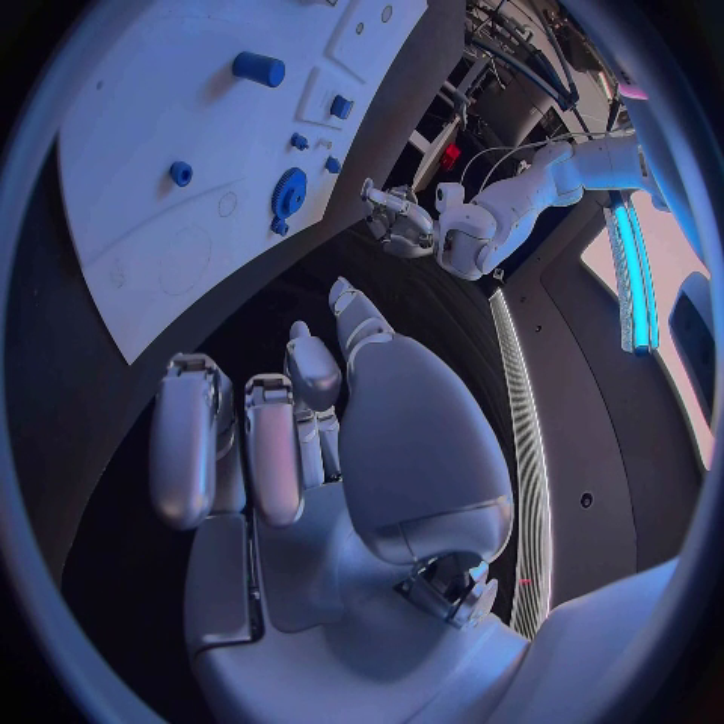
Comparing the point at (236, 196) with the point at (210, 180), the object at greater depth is the point at (236, 196).
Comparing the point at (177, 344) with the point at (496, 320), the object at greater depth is the point at (496, 320).
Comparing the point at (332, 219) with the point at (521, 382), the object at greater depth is the point at (521, 382).
